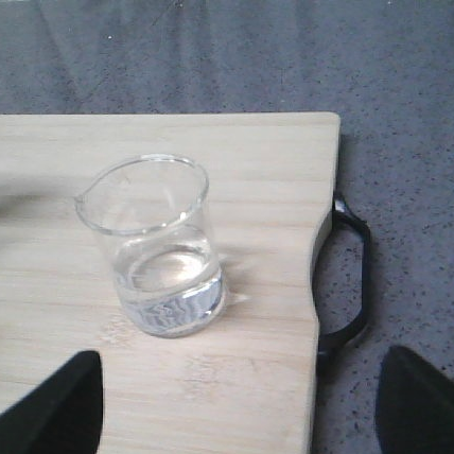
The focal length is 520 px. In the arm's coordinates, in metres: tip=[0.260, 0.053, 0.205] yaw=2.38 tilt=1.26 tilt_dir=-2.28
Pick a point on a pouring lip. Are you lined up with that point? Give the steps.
Pouring lip: at (205, 190)
Spot straight below the gripper: below the image
Gap right in the image: about -0.015 m
Gap up in the image: about 0.087 m
Image right, in the arm's axes = (cos(yaw), sin(yaw)) = (cos(2.38), sin(2.38)) = (-0.724, 0.690)
Image up, in the arm's axes = (-sin(yaw), cos(yaw)) = (-0.690, -0.724)
Move = gap right * image right + gap up * image up = -0.015 * (-0.724, 0.690) + 0.087 * (-0.690, -0.724) = (-0.049, -0.073) m
Target = tip + move = (0.260, 0.053) + (-0.049, -0.073) = (0.211, -0.020) m
Distance to move = sqrt((-0.049)^2 + (-0.073)^2) = 0.088 m
Lined up (within 0.02 m)? 0.088 >= 0.02, so no
